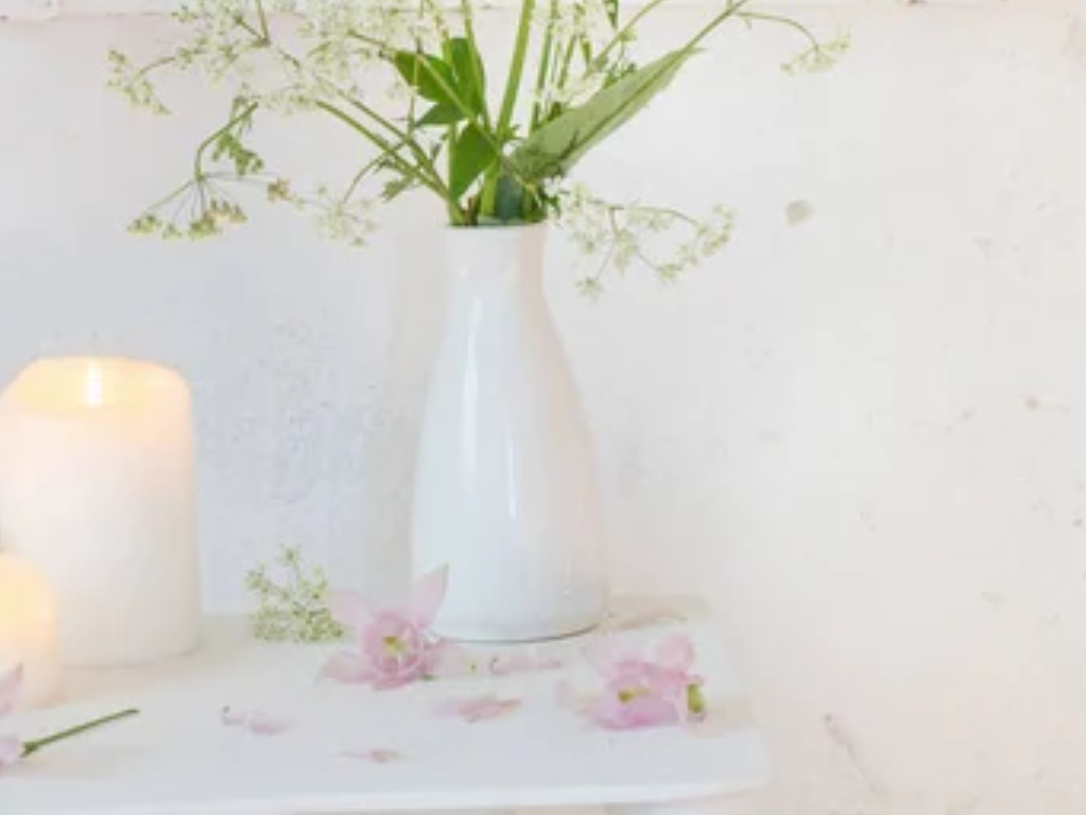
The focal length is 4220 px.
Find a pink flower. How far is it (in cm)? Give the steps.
Location: (393, 641)
Edge pixels: (320, 673), (431, 625)
Span in pixels = √((431 - 320)² + (673 - 625)²) = 121 px
Physical span ≈ 4.4 cm
Distance from the camera = focal length · physical span / span in pixels = 4220 · 4.4 / 121 = 153.5 cm
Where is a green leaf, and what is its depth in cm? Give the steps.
Location: (593, 119)
Edge pixels: (517, 173), (692, 49)
Span in pixels = √((692 - 517)² + (173 - 49)²) = 214 px
Physical span ≈ 7.9 cm
Distance from the camera = focal length · physical span / span in pixels = 4220 · 7.9 / 214 = 155.8 cm
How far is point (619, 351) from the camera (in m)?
1.728
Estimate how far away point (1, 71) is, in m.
1.712
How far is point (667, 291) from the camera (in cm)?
172.6
